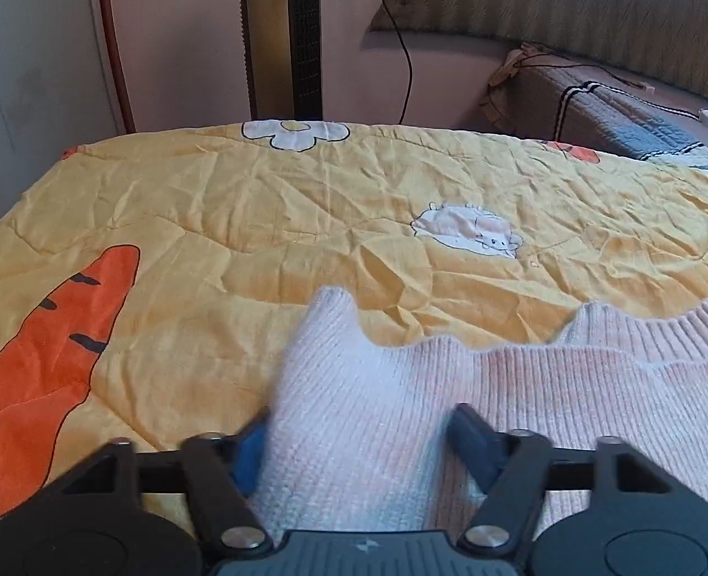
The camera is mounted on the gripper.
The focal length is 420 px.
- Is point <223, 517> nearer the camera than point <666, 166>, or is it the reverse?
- point <223, 517>
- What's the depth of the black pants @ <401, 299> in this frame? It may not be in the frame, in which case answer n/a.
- n/a
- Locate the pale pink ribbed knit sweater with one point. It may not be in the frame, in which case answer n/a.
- <594, 390>
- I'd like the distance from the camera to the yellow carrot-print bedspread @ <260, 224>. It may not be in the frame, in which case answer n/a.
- 26.9 cm
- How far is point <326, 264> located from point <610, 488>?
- 19.4 cm
